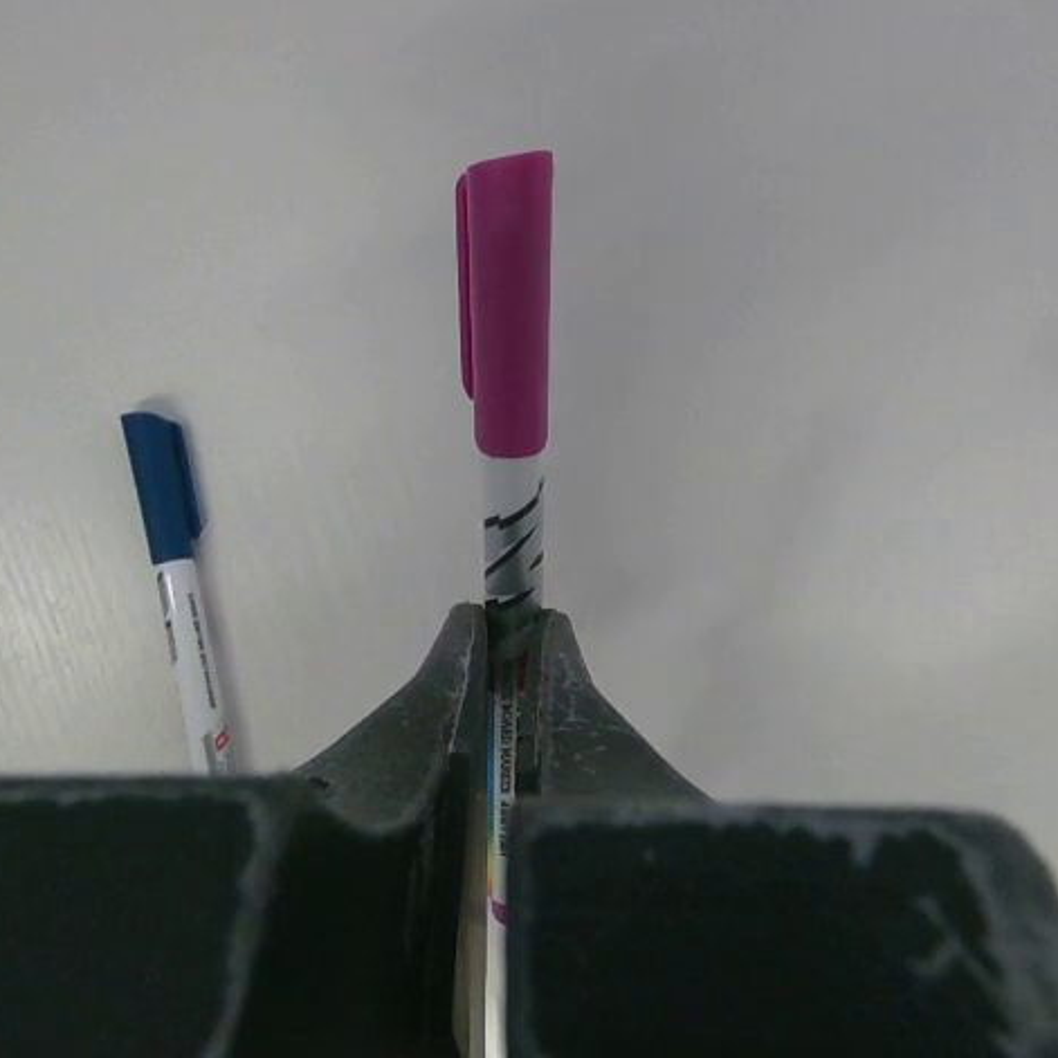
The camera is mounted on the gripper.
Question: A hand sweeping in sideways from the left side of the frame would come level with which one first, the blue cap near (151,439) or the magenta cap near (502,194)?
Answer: the blue cap

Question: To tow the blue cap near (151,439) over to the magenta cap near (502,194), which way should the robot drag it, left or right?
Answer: right

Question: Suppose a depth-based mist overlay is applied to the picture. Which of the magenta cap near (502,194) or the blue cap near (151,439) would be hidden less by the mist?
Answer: the magenta cap

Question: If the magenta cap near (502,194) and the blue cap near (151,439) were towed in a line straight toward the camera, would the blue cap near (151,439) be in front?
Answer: no

